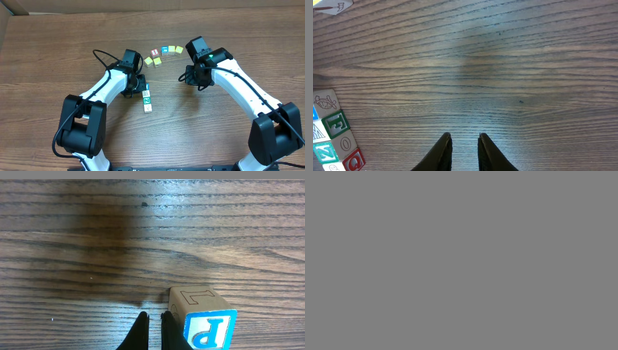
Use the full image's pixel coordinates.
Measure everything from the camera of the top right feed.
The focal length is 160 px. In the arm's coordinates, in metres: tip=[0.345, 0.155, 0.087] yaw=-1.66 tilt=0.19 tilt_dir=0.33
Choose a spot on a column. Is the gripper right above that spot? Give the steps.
Column: at (337, 124)
Spot straight below the gripper: (470, 93)
Error right in the picture ≈ -0.174 m
Error up in the picture ≈ -0.044 m
Picture right, in the arm's axes = (cos(yaw), sin(yaw)) = (cos(-1.66), sin(-1.66)) = (-0.089, -0.996)
Picture up, in the arm's axes = (-sin(yaw), cos(yaw)) = (0.996, -0.089)
Move = error right × picture right + error up × picture up = -0.174 × (-0.089, -0.996) + (-0.044) × (0.996, -0.089) = (-0.028, 0.177) m
New position = tip + move = (0.345, 0.155) + (-0.028, 0.177) = (0.317, 0.332) m
Length of the move = √((-0.028)² + 0.177²) = 0.179 m
Lined up (within 0.02 m)? 0.179 ≥ 0.02, so no
